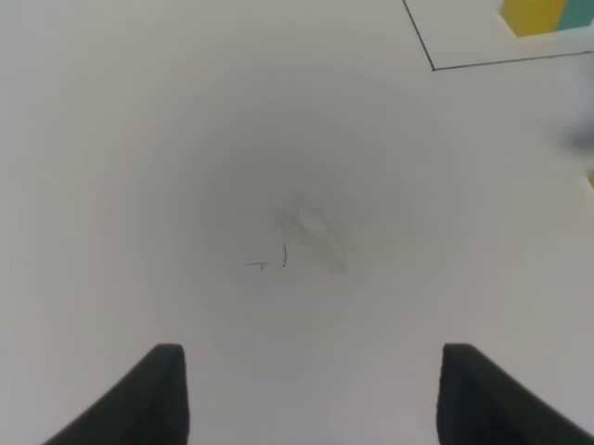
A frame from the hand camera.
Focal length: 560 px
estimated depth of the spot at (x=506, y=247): 36.1 cm
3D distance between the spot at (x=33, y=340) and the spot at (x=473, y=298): 26.2 cm
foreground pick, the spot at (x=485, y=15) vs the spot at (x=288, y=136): the spot at (x=288, y=136)
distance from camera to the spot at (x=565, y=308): 33.6 cm
